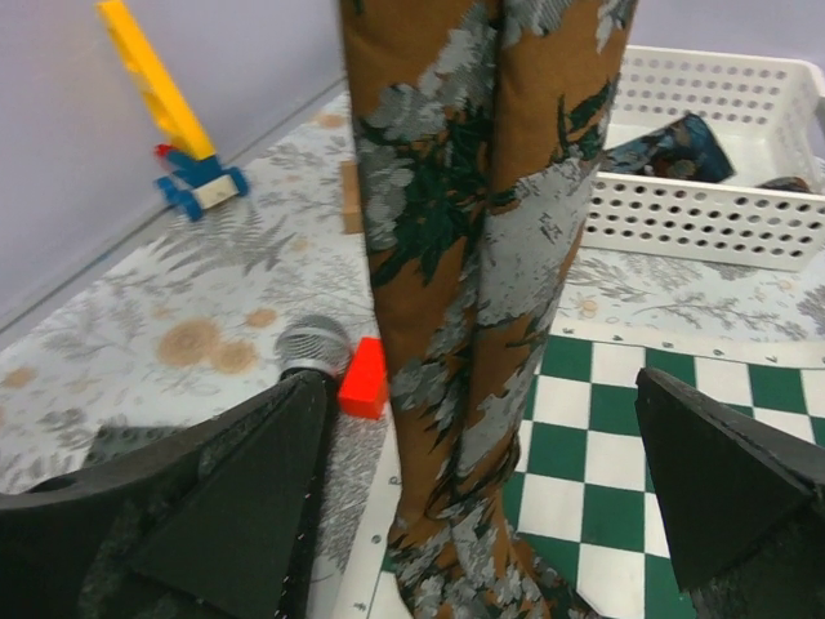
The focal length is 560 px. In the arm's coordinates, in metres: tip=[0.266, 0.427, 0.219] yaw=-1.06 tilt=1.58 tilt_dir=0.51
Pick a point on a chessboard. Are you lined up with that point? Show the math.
Chessboard: at (811, 387)
Where the gripper would land if lowered straight down: (478, 387)
Offset right in the image ≈ 0.228 m
Offset up in the image ≈ 0.128 m
Image right, in the arm's axes = (cos(yaw), sin(yaw)) = (cos(-1.06), sin(-1.06)) = (0.489, -0.872)
Image up, in the arm's axes = (-sin(yaw), cos(yaw)) = (0.872, 0.489)
Move = offset right × image right + offset up × image up = 0.228 × (0.489, -0.872) + 0.128 × (0.872, 0.489) = (0.223, -0.136) m
Target = tip + move = (0.266, 0.427) + (0.223, -0.136) = (0.489, 0.291) m
Distance to move = √(0.223² + (-0.136)²) = 0.261 m
Lined up (within 0.02 m)? 0.261 ≥ 0.02, so no
